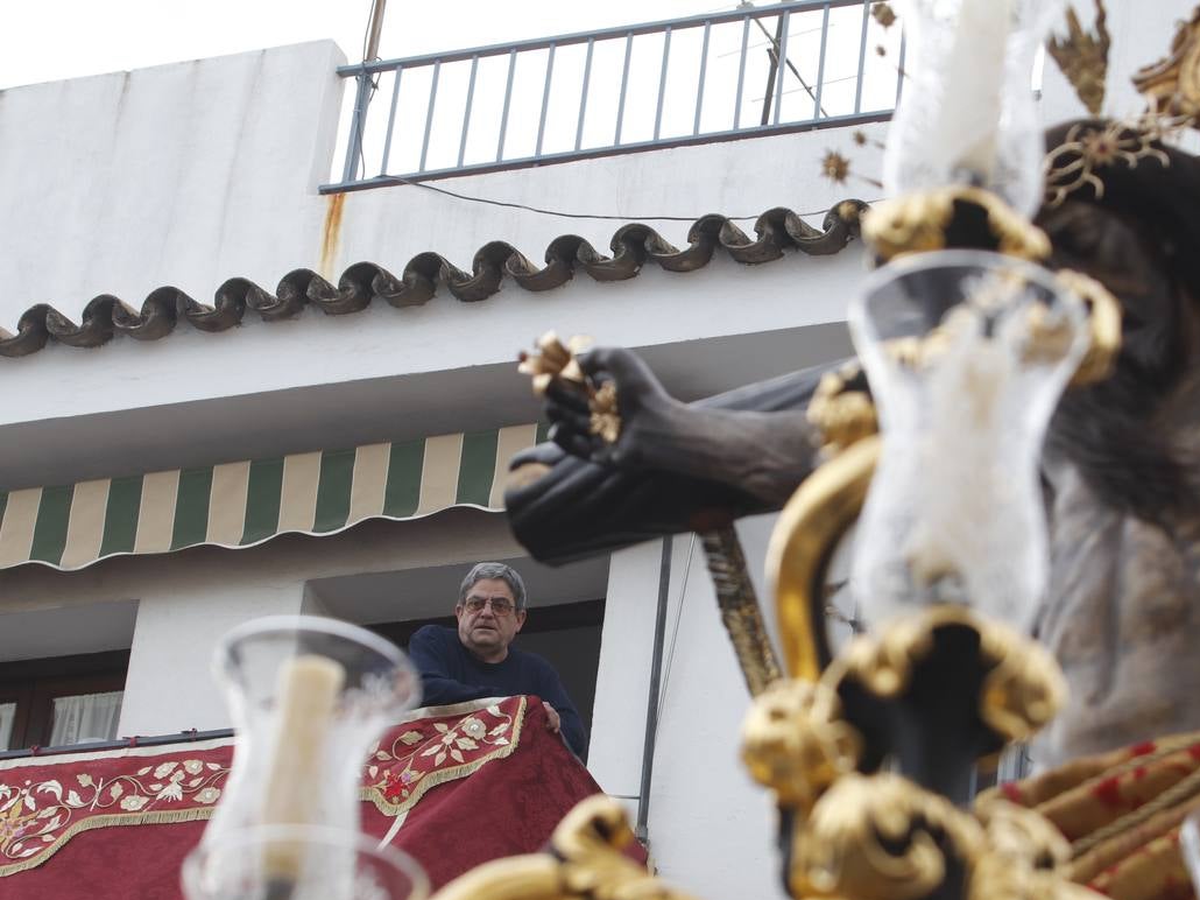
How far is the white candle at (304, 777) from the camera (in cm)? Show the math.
Edges: (317, 656), (273, 877)
True size ~ 20.8 cm
Size in the image = sqrt((317 - 273)**2 + (877 - 656)**2) = 225 px
Focal length ~ 2970 px
Distance from the camera = focal length * true size / size in the image = 2970 * 20.8 / 225 = 274.6 cm
